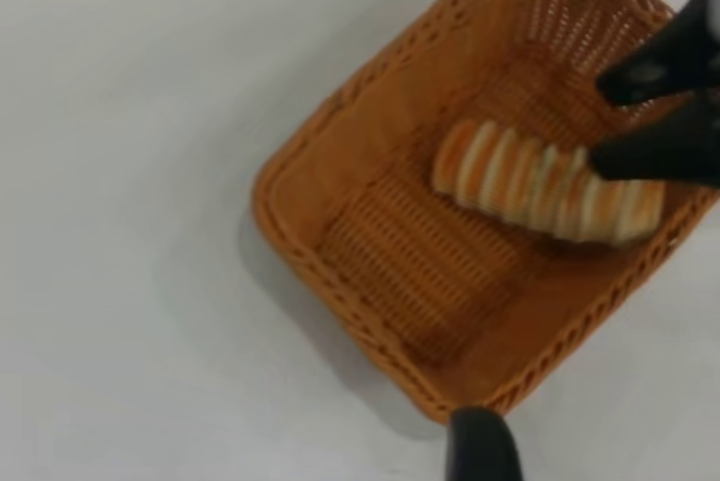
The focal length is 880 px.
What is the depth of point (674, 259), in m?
0.634
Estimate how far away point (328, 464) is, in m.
0.571
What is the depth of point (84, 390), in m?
0.566
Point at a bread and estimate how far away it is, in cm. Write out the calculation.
Position in the image: (540, 187)
Edges: (439, 151), (658, 220)
Size in pixels = sqrt((658 - 439)**2 + (220 - 151)**2) = 230 px
Actual size ~ 14.7 cm
Depth = focal length * actual size / size in pixels = 880 * 14.7 / 230 = 56.2 cm
